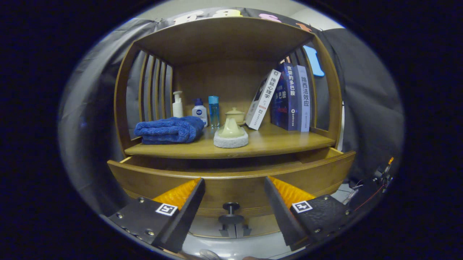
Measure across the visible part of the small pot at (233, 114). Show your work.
Physical size ≈ 6.8 cm
Opposite edges: (228, 111), (244, 119)
Size in the image = √((244 − 228)² + (119 − 111)²) = 18 px
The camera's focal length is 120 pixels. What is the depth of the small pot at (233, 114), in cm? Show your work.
Depth = focal length × physical size / size in the image = 120 × 6.8 / 18 = 45.3 cm
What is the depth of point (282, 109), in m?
0.389
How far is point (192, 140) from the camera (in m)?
0.289
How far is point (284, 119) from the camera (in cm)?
38.1
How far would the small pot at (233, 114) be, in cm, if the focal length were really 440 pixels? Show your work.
Depth = focal length × physical size / size in the image = 440 × 6.8 / 18 = 166.2 cm
